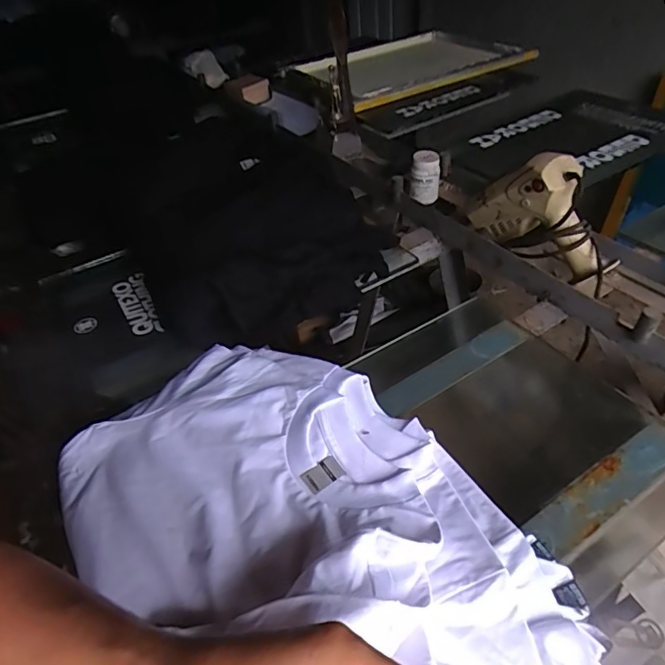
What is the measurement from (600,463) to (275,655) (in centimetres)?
52.5

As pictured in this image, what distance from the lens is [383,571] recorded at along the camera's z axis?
1.371 feet

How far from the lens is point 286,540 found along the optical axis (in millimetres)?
495

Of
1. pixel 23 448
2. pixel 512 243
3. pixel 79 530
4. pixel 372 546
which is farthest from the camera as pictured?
pixel 23 448

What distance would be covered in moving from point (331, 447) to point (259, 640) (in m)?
0.33

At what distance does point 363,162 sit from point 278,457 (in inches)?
43.22

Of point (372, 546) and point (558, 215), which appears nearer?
point (372, 546)

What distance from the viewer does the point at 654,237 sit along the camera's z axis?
98.9 centimetres

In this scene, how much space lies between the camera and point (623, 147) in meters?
1.34

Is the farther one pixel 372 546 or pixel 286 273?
pixel 286 273

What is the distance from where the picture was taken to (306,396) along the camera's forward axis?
1.988 feet

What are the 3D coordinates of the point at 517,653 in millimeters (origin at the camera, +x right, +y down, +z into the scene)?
(148, 256, 400)

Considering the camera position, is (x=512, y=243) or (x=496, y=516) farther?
(x=512, y=243)

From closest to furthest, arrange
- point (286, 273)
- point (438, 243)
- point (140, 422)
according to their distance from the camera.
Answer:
1. point (140, 422)
2. point (286, 273)
3. point (438, 243)

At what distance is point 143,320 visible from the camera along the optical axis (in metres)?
0.89

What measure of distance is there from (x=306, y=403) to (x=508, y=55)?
2.21 metres

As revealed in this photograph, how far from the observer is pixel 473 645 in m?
0.41

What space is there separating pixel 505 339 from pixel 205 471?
1.588ft

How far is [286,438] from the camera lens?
0.58m

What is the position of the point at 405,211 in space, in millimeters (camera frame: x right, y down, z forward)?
(177, -295, 1222)

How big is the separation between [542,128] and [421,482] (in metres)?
1.42

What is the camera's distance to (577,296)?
81.7 centimetres

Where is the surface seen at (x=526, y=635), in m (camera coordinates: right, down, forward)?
(0.159, 0.247, 0.409)
